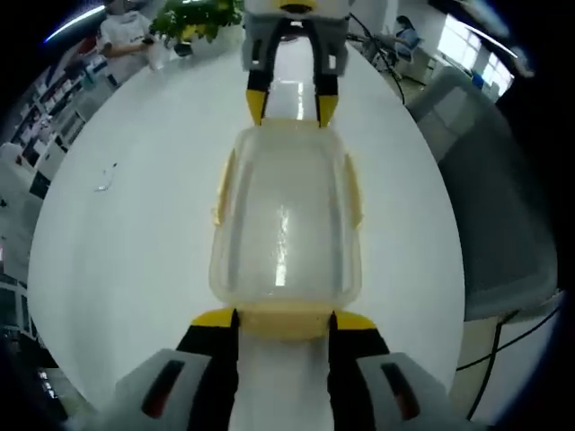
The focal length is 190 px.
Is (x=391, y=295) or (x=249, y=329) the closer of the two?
(x=249, y=329)

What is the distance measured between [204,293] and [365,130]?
31.2 cm

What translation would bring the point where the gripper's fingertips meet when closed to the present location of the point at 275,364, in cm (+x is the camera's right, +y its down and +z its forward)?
(-0.6, 8.3, 2.0)

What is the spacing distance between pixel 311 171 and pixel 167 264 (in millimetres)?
181

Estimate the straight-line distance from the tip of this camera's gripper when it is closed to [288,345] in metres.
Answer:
0.070

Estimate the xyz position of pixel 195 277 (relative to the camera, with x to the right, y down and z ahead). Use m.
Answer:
(-0.092, 0.056, 0.176)

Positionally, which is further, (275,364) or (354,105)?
(354,105)

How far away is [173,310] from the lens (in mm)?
162

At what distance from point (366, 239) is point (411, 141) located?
21.8cm

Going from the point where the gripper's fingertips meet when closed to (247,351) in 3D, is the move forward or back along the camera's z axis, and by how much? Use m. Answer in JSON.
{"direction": "forward", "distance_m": 0.024}

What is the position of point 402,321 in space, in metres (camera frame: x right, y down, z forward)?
(0.126, 0.105, 0.154)

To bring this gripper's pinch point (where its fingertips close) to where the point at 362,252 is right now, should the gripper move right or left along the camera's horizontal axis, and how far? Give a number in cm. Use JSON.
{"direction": "right", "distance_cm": 8.3}

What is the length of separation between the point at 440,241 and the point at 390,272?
97 mm

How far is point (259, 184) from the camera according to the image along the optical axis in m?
0.158

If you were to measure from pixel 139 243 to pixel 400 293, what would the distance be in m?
0.313

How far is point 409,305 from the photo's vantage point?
0.160m

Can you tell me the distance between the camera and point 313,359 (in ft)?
0.476

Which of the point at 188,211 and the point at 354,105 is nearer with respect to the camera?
the point at 188,211

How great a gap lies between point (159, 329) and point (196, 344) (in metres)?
0.146

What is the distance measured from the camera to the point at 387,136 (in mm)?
253

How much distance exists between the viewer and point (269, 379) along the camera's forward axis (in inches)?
5.41

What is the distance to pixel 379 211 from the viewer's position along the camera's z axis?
0.661ft

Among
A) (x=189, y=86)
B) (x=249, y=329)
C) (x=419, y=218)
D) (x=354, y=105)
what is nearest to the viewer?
(x=249, y=329)

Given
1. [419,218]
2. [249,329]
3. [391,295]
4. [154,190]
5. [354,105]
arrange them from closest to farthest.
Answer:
1. [249,329]
2. [391,295]
3. [419,218]
4. [154,190]
5. [354,105]

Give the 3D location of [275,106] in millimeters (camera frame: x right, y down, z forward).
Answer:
(-16, -197, 278)

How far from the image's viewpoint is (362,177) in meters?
0.220

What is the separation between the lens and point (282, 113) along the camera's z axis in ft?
0.882
